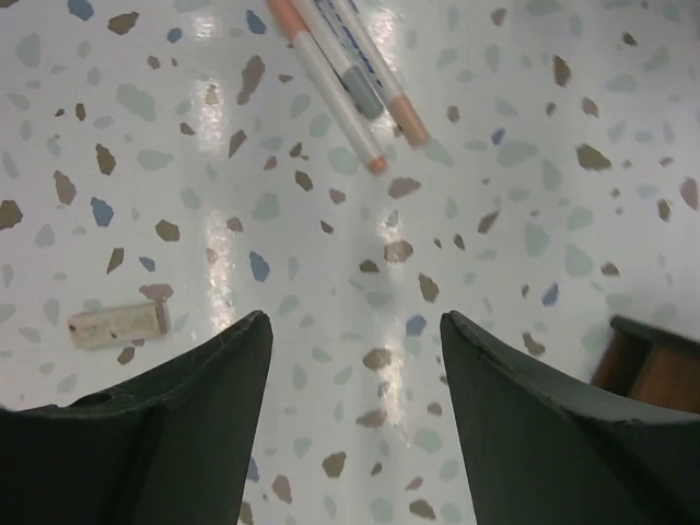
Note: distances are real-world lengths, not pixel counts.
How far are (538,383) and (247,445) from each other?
82 mm

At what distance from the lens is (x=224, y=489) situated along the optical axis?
10.2 centimetres

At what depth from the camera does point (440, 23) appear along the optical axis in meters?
0.26

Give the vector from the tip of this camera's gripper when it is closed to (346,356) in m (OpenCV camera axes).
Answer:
(-0.007, 0.039, 0.132)

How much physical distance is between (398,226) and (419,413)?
0.12 m

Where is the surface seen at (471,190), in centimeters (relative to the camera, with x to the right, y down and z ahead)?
(7.2, -5.0, 27.5)

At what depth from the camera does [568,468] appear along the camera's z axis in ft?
0.20

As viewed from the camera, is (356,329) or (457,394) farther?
(356,329)

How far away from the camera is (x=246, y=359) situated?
12.1 centimetres

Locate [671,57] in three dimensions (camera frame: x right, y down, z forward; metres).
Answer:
(0.200, -0.135, 0.272)

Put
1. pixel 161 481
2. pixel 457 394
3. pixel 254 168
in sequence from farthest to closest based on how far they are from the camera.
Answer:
1. pixel 254 168
2. pixel 457 394
3. pixel 161 481

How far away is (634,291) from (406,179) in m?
0.17

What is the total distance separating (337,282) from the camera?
0.28 metres

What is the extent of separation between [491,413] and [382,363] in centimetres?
18.9

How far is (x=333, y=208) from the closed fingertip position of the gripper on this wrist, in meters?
0.14

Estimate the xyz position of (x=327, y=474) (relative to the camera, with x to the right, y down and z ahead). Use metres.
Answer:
(-0.021, 0.138, 0.288)

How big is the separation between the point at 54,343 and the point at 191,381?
0.809 ft

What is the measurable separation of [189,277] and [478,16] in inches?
9.59

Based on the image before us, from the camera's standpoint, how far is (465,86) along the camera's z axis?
0.27 m

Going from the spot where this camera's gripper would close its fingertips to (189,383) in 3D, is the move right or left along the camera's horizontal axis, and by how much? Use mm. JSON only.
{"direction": "left", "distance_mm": 32}

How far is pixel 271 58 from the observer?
26.2cm

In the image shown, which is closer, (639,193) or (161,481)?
(161,481)

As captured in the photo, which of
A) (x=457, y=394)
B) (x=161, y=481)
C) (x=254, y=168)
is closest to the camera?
(x=161, y=481)

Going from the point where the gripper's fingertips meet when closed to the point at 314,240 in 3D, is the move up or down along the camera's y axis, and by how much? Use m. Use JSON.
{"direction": "up", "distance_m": 0.036}

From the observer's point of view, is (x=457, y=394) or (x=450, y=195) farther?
(x=450, y=195)

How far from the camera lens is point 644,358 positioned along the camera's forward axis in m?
0.25

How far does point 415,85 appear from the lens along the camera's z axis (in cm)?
26.7
